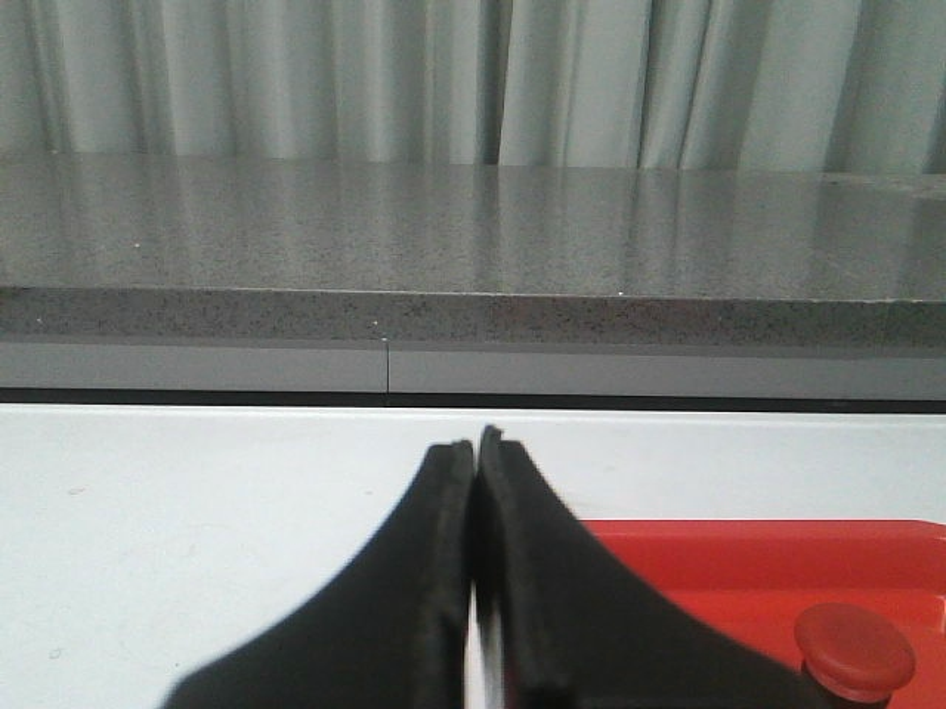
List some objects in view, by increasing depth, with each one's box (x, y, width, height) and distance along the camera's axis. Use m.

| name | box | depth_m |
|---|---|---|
| red plastic tray | [585, 520, 361, 189] | 0.386 |
| gray curtain | [0, 0, 946, 173] | 1.135 |

